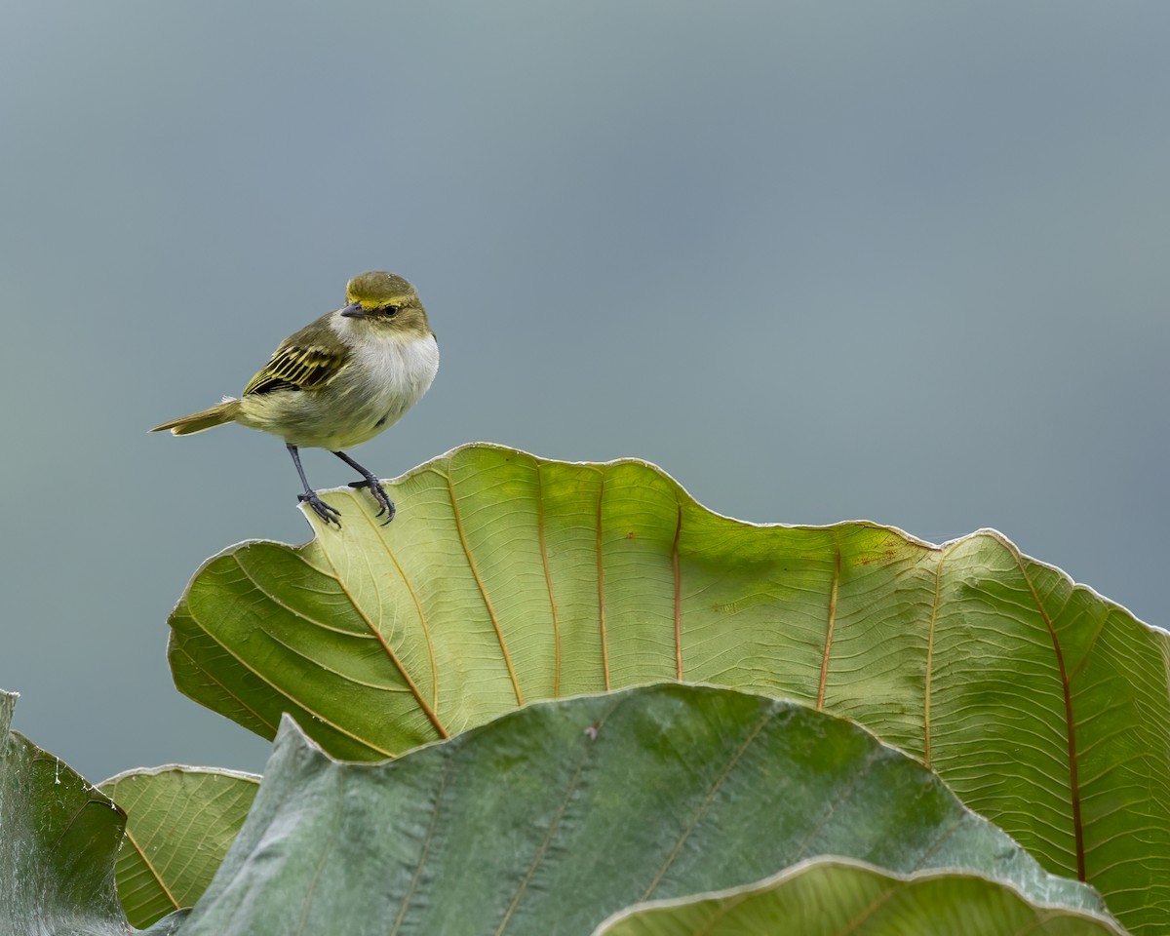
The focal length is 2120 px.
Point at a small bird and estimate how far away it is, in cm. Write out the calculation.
Pixel: (338, 380)
Edge pixels: (175, 434), (425, 310)
Apparent size = √((425 − 175)² + (434 − 310)²) = 279 px
Physical size ≈ 9.9 cm
Depth = focal length × physical size / apparent size = 2120 × 9.9 / 279 = 75.2 cm
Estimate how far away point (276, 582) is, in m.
0.46
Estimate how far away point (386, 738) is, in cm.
45.2
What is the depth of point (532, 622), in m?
0.45
